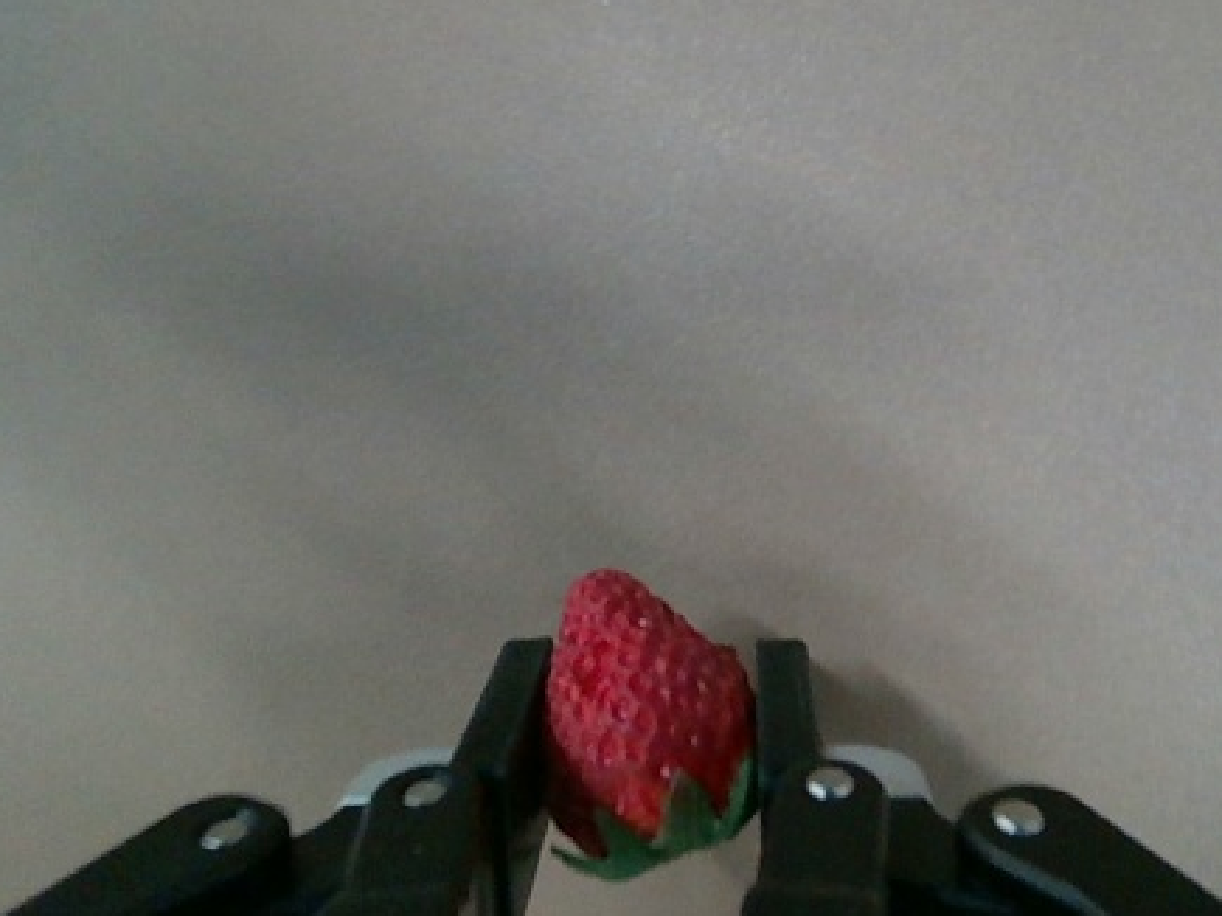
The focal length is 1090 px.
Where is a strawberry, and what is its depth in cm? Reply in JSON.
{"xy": [647, 729], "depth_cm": 13.2}
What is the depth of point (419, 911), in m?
0.09
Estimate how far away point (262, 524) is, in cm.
19.6
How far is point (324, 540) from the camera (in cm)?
19.3
